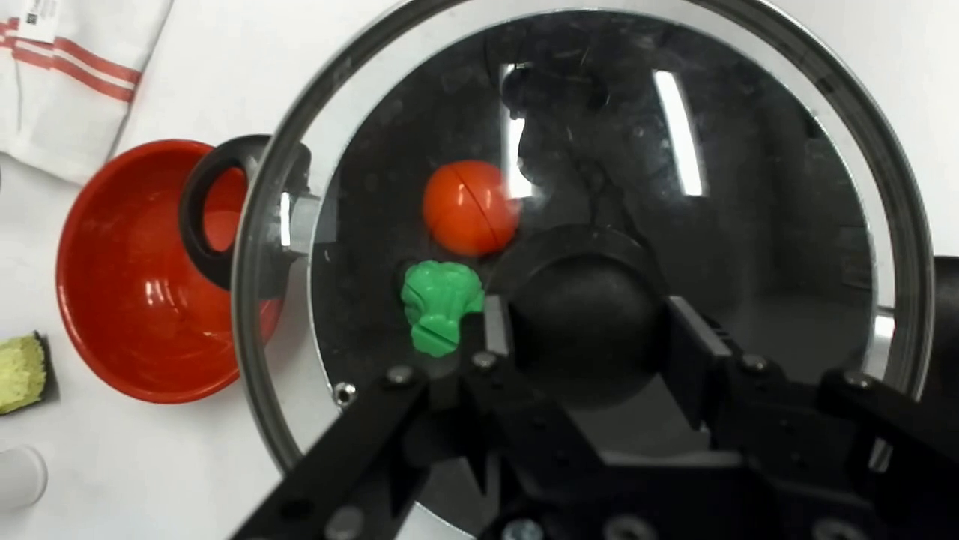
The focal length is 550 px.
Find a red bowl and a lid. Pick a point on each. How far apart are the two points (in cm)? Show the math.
Red bowl: pixel (144, 312), depth ≈ 38.2 cm
Lid: pixel (534, 133), depth ≈ 21.4 cm
Gap in the image plane ≈ 26.6 cm
Depth gap = 38.2 - 21.4 = 16.8 cm
Distance = √(gap in the image plane² + depth gap²) = √(26.6² + 16.8²) = 31.5 cm
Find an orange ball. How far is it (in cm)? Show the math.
Position in the image: (470, 216)
Edges: (423, 208), (518, 208)
Size in the image = 518 - 423 = 95 px
Physical size ≈ 3.8 cm
Distance = focal length · physical size / size in the image = 550 · 3.8 / 95 = 22.0 cm
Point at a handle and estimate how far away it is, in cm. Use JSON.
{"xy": [237, 154], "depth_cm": 27.4}
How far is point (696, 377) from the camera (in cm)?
13.8
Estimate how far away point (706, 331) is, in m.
0.142
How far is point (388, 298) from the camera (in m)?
0.227
